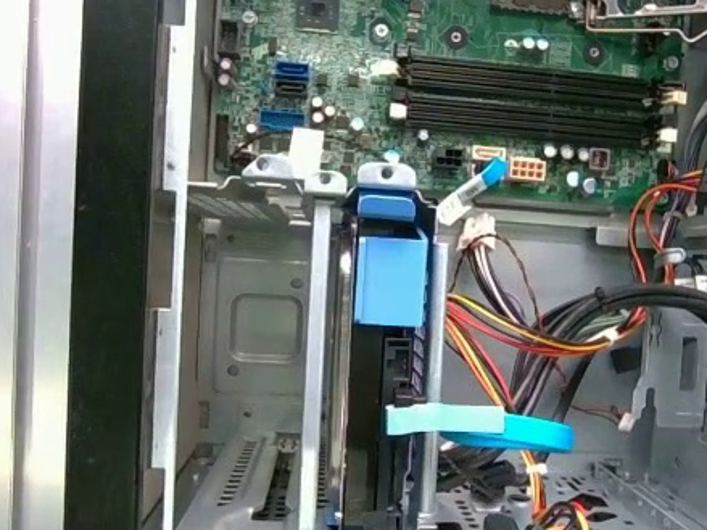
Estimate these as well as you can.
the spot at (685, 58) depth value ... 35 cm
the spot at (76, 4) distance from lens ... 35 cm
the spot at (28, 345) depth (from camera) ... 35 cm
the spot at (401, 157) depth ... 33 cm
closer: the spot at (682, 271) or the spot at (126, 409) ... The spot at (126, 409)
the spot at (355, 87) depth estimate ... 33 cm
